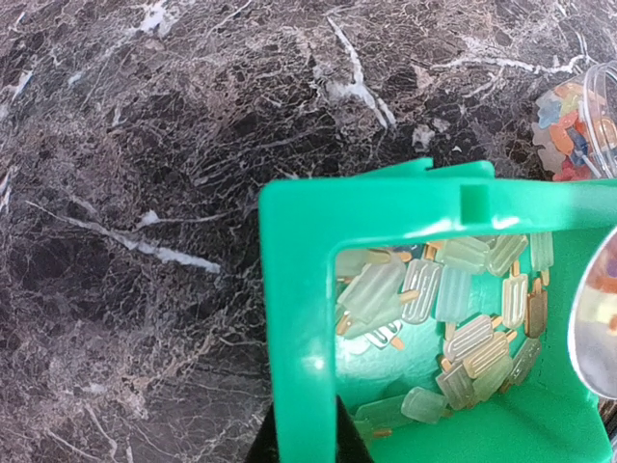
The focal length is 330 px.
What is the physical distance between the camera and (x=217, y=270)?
5.95 inches

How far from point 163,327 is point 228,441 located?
0.238 ft

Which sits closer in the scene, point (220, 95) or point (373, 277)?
point (373, 277)

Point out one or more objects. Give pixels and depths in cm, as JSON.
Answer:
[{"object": "green bin", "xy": [308, 290], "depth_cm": 4.7}]

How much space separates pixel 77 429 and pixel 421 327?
0.200 meters

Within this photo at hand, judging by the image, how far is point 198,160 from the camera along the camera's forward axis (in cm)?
14.9

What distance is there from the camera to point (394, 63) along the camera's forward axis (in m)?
0.161

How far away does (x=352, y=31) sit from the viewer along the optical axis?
15.8 cm

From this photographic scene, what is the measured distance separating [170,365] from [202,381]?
0.73 inches

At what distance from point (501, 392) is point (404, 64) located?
188mm

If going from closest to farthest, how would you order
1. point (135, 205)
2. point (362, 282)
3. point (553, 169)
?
point (362, 282)
point (135, 205)
point (553, 169)

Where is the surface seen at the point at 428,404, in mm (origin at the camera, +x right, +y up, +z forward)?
(61, -81, 134)

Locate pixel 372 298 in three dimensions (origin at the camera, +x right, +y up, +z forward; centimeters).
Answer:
(2.8, -2.6, 12.7)

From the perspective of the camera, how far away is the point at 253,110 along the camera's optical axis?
0.498 ft

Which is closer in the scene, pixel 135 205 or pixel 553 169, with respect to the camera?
pixel 135 205

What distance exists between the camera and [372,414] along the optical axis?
0.133 meters

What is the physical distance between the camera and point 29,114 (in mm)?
135

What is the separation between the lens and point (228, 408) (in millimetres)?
152
